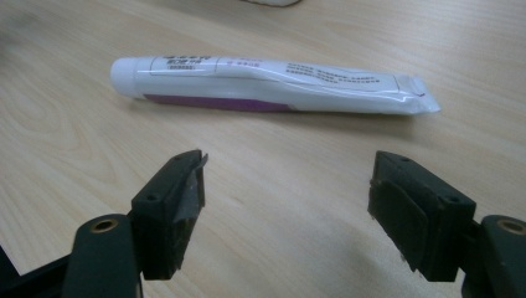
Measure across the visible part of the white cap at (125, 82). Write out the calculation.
Physical span ≈ 2.4 cm
Opposite edges: (122, 59), (127, 96)
Span in the image = sqrt((127 - 122)^2 + (96 - 59)^2) = 37 px
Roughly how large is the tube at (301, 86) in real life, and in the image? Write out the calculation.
Physical span ≈ 20.0 cm
Opposite edges: (110, 75), (431, 95)
Span in the image = sqrt((431 - 110)^2 + (95 - 75)^2) = 322 px
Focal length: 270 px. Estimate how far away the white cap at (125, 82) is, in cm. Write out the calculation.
Depth = focal length * physical span / span in the image = 270 * 2.4 / 37 = 17.5 cm
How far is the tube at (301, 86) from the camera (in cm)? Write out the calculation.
Depth = focal length * physical span / span in the image = 270 * 20.0 / 322 = 16.8 cm
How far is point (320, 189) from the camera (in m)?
0.144
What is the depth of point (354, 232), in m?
0.130
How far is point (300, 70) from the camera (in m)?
0.158
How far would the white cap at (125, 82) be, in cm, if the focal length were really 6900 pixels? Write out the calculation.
Depth = focal length * physical span / span in the image = 6900 * 2.4 / 37 = 447.6 cm
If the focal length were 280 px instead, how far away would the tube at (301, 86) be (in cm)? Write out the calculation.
Depth = focal length * physical span / span in the image = 280 * 20.0 / 322 = 17.4 cm
